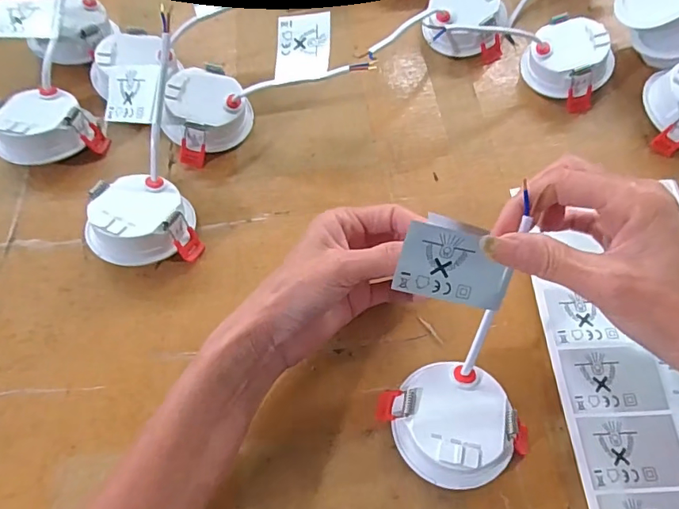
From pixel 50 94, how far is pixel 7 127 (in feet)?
0.15

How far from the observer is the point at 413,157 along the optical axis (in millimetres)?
391

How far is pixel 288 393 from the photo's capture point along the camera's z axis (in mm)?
312

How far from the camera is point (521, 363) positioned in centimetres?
31.6

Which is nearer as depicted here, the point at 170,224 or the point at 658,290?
the point at 658,290

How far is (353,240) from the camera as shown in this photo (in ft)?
0.98

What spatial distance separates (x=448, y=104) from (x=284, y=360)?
0.26m

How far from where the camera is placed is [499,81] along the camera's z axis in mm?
424

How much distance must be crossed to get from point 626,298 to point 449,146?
21.6 centimetres

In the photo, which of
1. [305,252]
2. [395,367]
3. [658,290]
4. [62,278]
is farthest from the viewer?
[62,278]

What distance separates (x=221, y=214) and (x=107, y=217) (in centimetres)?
7.7

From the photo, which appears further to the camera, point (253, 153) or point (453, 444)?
point (253, 153)

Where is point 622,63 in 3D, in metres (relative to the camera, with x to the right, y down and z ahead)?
(0.246, -0.166, 0.423)

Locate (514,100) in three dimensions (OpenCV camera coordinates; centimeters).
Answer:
(14.9, -13.0, 41.6)

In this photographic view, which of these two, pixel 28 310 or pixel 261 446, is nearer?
pixel 261 446

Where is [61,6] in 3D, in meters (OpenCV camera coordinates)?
(-0.222, -0.198, 0.406)

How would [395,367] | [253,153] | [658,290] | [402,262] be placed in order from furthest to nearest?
[253,153] → [395,367] → [402,262] → [658,290]

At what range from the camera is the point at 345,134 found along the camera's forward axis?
1.325 ft

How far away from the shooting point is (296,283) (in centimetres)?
26.5

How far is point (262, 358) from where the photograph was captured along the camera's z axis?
10.63 inches

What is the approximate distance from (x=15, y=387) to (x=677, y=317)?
37.2cm

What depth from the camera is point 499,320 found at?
1.085 ft

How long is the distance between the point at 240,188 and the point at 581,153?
0.881 ft
